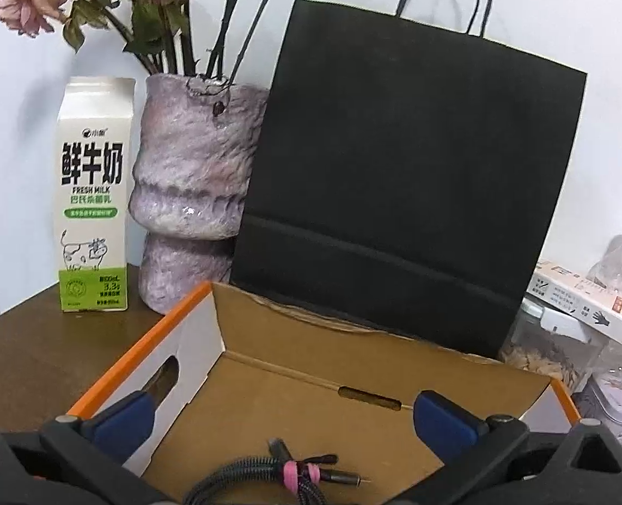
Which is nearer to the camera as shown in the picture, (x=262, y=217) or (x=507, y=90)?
(x=507, y=90)

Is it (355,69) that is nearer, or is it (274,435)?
(274,435)

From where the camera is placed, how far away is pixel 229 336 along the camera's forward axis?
0.356 metres

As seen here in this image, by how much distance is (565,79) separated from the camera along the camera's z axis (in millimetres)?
254

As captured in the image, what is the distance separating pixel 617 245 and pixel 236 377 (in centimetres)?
44.2

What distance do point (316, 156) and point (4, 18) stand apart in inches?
11.62

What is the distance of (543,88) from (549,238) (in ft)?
0.652

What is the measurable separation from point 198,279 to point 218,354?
8.4 cm

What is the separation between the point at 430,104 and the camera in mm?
299

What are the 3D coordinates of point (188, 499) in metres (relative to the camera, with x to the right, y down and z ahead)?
(-0.074, 0.150, 0.207)

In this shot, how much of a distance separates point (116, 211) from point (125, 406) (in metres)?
0.291

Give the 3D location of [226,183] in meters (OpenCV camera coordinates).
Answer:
(-0.075, -0.063, 0.358)

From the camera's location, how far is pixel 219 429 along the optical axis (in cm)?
27.6

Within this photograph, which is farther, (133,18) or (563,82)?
(133,18)

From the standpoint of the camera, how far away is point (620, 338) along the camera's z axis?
272mm

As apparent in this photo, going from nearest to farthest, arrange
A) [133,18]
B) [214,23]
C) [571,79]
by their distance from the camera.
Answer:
[571,79], [133,18], [214,23]

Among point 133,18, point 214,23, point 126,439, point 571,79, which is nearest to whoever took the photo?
point 126,439

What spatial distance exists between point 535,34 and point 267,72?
30.3 cm

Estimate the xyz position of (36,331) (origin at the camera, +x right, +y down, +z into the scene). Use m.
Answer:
(-0.265, 0.070, 0.323)

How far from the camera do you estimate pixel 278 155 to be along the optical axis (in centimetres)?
33.8

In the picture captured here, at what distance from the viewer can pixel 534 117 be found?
273 millimetres

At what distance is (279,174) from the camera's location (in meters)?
0.342

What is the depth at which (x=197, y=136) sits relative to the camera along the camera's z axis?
0.332 m
